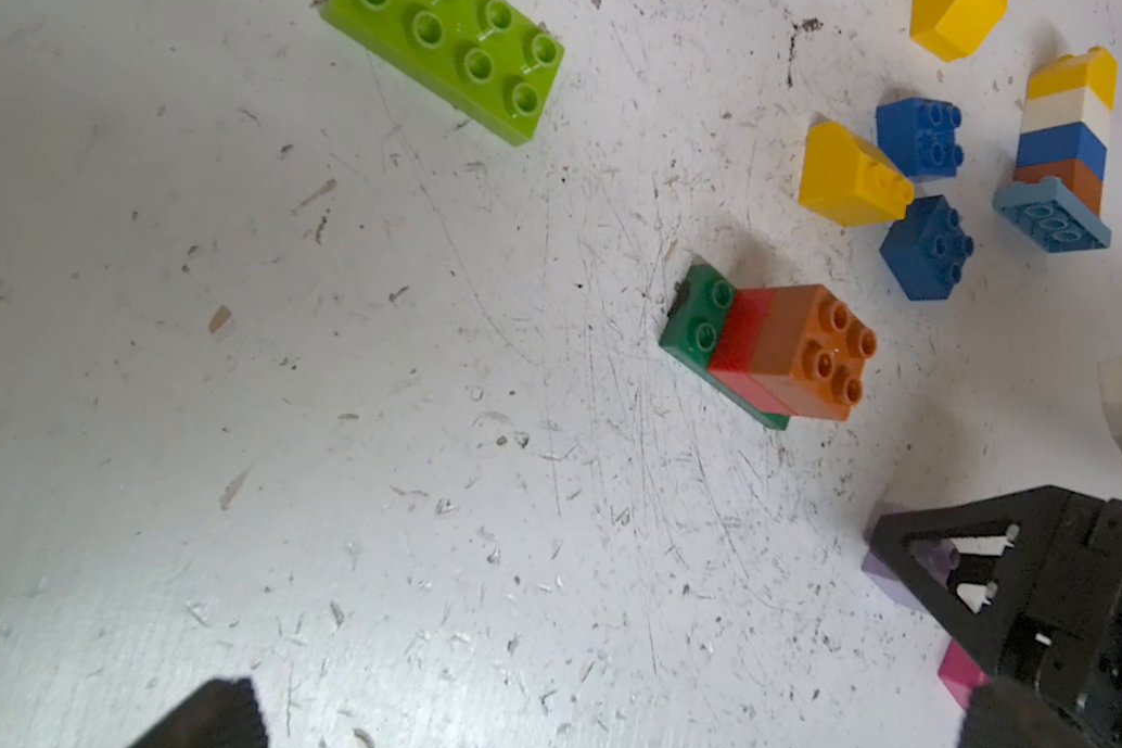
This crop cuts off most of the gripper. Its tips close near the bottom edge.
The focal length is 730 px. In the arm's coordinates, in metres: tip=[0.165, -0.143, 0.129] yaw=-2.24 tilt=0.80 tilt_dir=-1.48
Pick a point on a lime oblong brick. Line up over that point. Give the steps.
Lime oblong brick: pixel (409, 3)
Spot straight below the gripper: (339, 534)
Gap right in the picture ≈ 0.013 m
Gap up in the picture ≈ 0.132 m
Picture right, in the arm's axes = (cos(yaw), sin(yaw)) = (cos(-2.24), sin(-2.24)) = (-0.620, -0.784)
Picture up, in the arm's axes = (-sin(yaw), cos(yaw)) = (0.784, -0.620)
Move = gap right · picture right + gap up · picture up = 0.013 · (-0.620, -0.784) + 0.132 · (0.784, -0.620) = (0.095, -0.092) m
Goal = tip + move = (0.165, -0.143) + (0.095, -0.092) = (0.260, -0.235) m
Length of the move = √(0.095² + (-0.092)²) = 0.132 m
Already lined up (within 0.02 m)? 0.132 ≥ 0.02, so no
